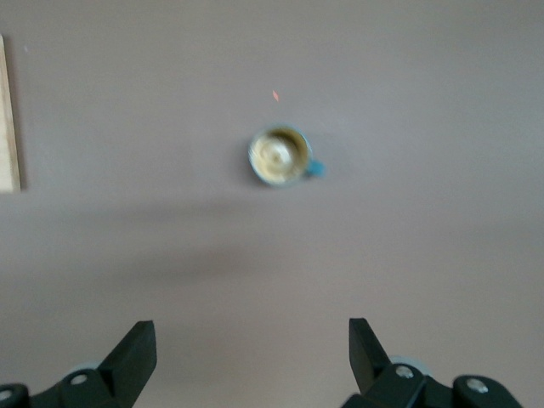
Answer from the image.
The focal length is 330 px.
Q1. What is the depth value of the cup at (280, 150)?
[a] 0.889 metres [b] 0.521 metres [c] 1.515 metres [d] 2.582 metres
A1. b

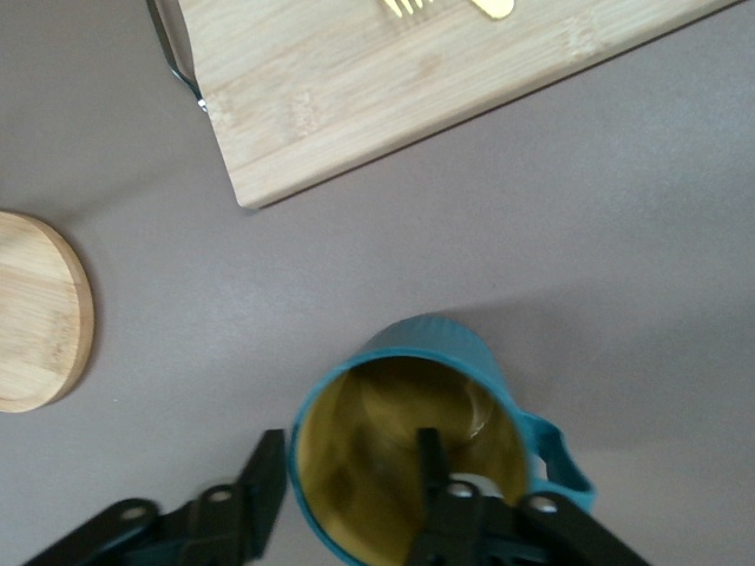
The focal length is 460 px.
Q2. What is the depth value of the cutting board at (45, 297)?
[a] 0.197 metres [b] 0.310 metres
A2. b

